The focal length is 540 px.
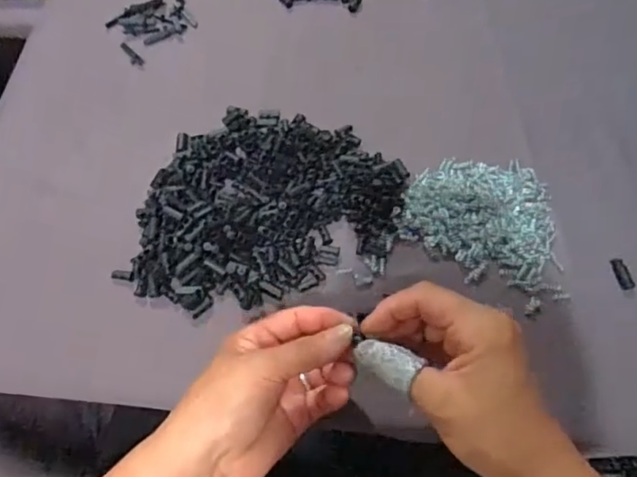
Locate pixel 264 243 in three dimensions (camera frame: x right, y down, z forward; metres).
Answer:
(-0.043, 0.004, 0.425)

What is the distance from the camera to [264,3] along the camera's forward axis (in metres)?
0.56

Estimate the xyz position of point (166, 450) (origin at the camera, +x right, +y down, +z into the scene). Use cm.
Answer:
(-7.9, 11.1, 28.5)

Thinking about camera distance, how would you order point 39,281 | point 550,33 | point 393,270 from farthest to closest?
point 550,33
point 39,281
point 393,270

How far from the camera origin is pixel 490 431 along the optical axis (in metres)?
0.28

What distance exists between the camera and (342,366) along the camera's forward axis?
1.089ft

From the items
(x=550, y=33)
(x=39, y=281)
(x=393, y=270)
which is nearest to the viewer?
(x=393, y=270)

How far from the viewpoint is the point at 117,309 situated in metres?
0.55

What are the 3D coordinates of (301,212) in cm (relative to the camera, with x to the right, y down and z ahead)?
(-1.4, -2.1, 43.7)

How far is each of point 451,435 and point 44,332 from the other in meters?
0.40

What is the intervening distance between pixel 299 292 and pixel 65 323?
0.832ft

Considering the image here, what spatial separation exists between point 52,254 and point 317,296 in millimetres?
268

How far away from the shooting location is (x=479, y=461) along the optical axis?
0.913 ft

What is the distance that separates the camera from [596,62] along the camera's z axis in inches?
23.26

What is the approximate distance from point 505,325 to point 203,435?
0.17 metres

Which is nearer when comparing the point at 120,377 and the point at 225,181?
the point at 225,181

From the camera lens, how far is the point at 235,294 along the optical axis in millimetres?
411

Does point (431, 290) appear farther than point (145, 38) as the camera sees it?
No

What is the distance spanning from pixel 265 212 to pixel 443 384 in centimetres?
20.9

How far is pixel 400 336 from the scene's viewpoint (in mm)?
318

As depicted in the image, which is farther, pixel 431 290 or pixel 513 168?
pixel 513 168

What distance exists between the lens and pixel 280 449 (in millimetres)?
323

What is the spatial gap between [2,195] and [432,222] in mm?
369
